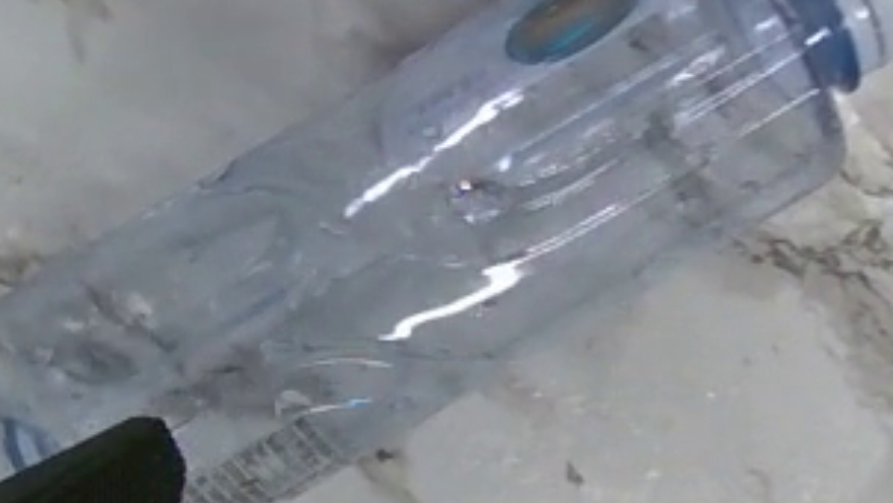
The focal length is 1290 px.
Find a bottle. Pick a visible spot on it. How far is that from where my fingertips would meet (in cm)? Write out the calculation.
Where the fingertips would meet: at (540, 442), depth ≈ 14.9 cm
Bottle: at (433, 223), depth ≈ 21.2 cm
Forward = object depth - fingertip depth = 21.2 - 14.9 = 6.3 cm
Right of the fingertips ≈ -2.1 cm
Down from the fingertips ≈ -2.8 cm
Total distance = sqrt(forward^2 + right^2 + down^2) = sqrt(6.3^2 + (-2.1)^2 + (-2.8)^2) = 7.2 cm
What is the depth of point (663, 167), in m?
0.219
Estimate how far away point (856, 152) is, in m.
0.271
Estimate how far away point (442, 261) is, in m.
0.214
